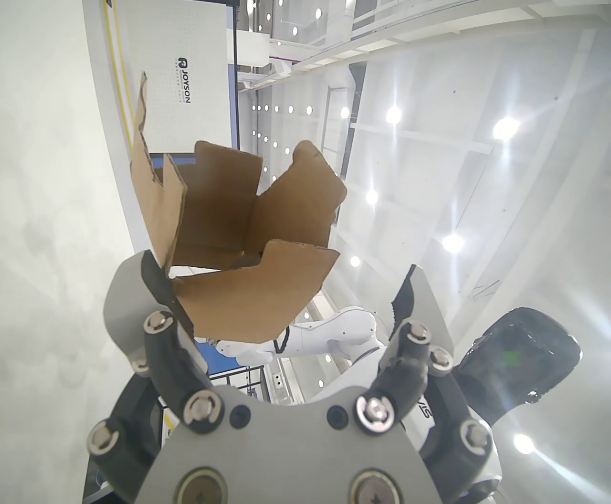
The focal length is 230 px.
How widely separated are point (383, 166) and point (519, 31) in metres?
2.703

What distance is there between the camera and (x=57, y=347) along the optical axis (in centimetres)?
25.0

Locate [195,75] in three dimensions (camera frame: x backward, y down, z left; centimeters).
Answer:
(-221.5, -183.3, 97.6)

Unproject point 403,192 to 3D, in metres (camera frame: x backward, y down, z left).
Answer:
(-4.473, -1.272, -2.211)

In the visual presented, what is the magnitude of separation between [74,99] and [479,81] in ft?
15.849

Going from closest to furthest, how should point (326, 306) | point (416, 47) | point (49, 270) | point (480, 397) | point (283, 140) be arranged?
1. point (49, 270)
2. point (480, 397)
3. point (416, 47)
4. point (326, 306)
5. point (283, 140)

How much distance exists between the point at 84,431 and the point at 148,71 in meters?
2.990

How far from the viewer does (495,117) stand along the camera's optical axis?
3133 mm

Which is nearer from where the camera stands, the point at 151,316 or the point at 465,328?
the point at 151,316

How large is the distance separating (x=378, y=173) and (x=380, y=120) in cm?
103.7

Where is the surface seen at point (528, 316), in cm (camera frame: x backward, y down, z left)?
(-44.3, 12.5, -49.3)

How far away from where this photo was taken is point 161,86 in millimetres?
2207

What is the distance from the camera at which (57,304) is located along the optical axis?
0.847 ft

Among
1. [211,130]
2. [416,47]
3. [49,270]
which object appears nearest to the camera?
[49,270]

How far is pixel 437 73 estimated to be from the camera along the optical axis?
3575mm

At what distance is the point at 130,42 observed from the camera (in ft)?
6.422

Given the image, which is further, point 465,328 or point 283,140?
point 283,140

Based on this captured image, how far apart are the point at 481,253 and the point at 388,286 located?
1.842 metres

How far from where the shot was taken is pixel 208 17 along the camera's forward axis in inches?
78.44

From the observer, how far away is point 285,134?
7.147 metres

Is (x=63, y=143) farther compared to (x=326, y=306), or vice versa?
(x=326, y=306)

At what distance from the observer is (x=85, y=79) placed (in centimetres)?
34.1

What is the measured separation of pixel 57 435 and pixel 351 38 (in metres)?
6.078
